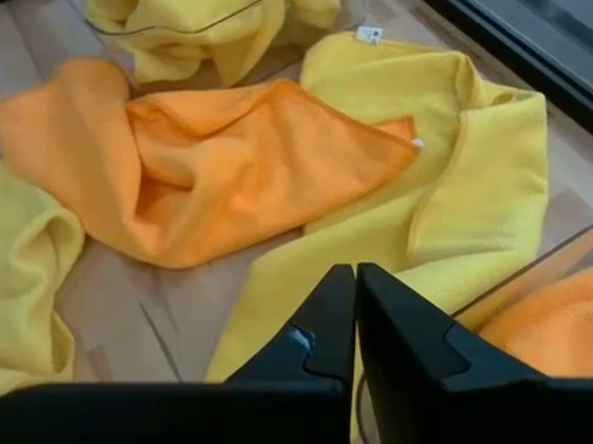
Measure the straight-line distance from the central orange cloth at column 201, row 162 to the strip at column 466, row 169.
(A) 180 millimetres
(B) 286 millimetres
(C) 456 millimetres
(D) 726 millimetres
A
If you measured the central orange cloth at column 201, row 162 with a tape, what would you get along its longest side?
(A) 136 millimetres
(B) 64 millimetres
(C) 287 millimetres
C
